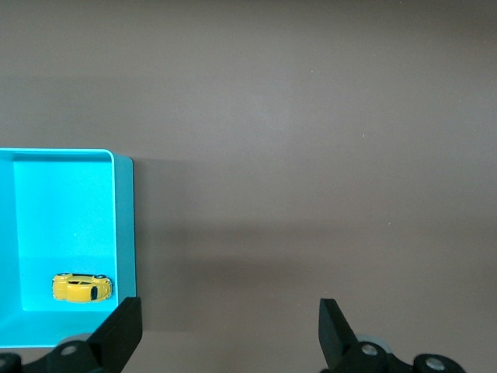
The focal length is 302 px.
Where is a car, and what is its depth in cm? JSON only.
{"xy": [82, 287], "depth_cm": 53.9}
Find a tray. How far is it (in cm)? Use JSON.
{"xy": [124, 225], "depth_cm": 51.3}
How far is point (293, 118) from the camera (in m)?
0.559
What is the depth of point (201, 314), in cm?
59.0
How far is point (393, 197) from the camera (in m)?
0.576
